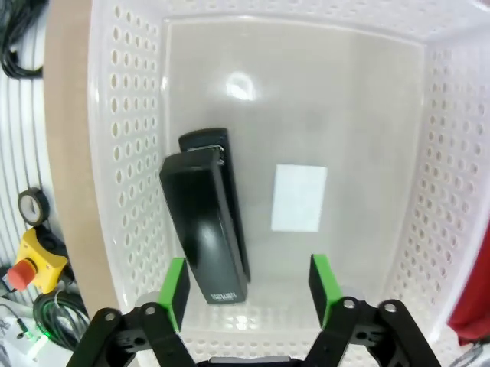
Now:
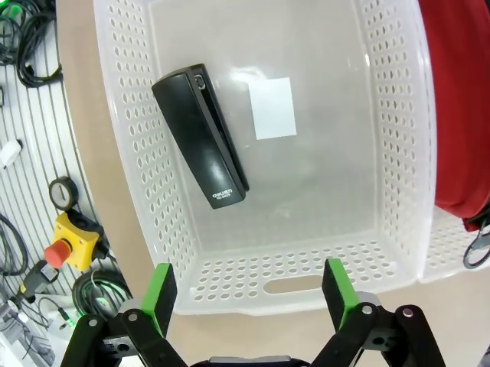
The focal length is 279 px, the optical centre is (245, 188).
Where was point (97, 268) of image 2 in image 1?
[62, 289]
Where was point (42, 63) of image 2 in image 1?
[29, 52]
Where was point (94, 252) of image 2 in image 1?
[60, 277]
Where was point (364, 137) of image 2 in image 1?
[387, 241]
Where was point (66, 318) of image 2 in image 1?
[25, 330]
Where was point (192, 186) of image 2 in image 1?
hidden
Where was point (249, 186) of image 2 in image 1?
[251, 277]
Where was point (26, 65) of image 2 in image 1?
[11, 50]
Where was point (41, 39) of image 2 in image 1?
[33, 22]
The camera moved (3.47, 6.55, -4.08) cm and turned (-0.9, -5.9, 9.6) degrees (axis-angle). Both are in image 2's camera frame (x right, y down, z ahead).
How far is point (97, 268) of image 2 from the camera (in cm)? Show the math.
In image 1: (62, 289)
Lens distortion: too large to triangulate
Estimated depth ~ 47.0 cm
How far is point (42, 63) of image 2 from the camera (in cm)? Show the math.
In image 1: (29, 52)
Lens distortion: too large to triangulate
Estimated depth ~ 35.4 cm
